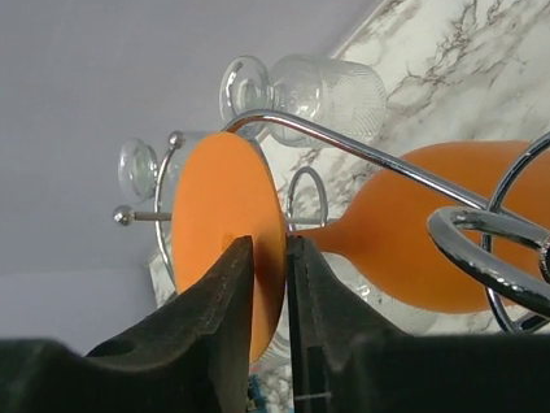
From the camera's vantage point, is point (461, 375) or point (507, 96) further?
point (507, 96)

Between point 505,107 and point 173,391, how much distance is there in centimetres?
45.1

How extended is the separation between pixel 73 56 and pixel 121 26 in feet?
0.21

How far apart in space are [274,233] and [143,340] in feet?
0.22

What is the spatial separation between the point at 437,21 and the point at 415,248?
38.8cm

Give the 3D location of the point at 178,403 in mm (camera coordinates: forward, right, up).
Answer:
(64, -12, -24)

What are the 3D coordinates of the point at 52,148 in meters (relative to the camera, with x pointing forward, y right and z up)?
(0.656, -0.284, 0.074)

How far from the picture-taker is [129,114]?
2.094ft

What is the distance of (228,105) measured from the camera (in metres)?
0.35

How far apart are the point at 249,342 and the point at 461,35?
16.95 inches

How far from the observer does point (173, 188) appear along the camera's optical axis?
16.61 inches

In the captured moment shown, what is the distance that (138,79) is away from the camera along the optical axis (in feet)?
1.92

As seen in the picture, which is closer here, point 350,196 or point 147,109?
point 350,196

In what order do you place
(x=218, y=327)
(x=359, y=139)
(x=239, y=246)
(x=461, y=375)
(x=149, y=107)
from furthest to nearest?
1. (x=149, y=107)
2. (x=359, y=139)
3. (x=239, y=246)
4. (x=218, y=327)
5. (x=461, y=375)

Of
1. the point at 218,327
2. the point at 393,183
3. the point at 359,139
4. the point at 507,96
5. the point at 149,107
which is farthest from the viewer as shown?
the point at 149,107

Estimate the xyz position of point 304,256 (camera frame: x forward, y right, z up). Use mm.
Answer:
(126, 7, -12)

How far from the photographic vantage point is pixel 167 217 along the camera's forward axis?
1.144ft

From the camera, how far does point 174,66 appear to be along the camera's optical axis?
58.2cm

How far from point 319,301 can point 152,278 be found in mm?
978

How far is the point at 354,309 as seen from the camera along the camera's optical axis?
9.2 cm

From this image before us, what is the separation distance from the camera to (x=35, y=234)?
84.2 centimetres

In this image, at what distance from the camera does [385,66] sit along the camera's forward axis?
55.2 cm

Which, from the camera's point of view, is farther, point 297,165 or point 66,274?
point 66,274
